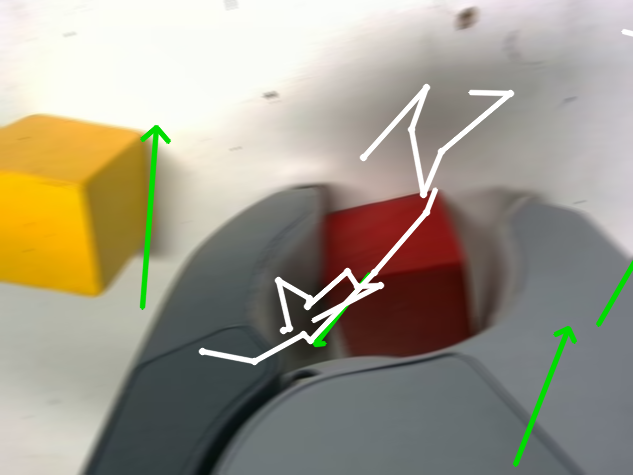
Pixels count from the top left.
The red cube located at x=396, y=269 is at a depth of 11.3 centimetres.
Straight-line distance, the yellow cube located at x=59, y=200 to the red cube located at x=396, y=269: 9.1 centimetres.
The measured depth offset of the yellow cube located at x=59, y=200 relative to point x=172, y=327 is 3.1 centimetres.
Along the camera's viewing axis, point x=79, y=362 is 21.1 centimetres out.
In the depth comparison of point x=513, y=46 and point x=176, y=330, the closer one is point x=176, y=330.
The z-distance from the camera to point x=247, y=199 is 15.0 centimetres.
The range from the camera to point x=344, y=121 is 13.1 centimetres.
